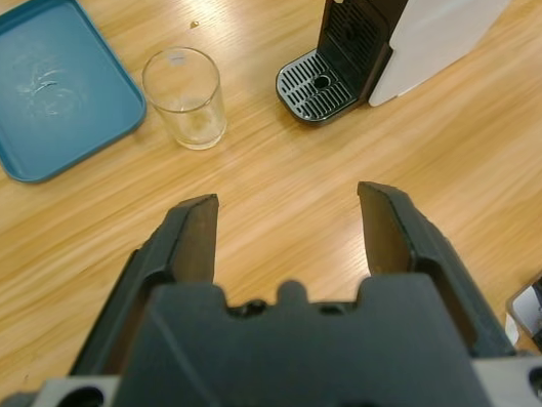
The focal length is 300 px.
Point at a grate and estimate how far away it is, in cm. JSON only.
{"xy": [310, 87], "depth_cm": 36.0}
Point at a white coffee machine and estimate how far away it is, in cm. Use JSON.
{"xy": [404, 14], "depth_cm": 24.0}
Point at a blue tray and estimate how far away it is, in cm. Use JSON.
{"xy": [48, 89], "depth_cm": 36.3}
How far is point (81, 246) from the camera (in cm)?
32.4
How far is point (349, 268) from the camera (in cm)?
33.4
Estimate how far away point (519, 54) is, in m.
0.41
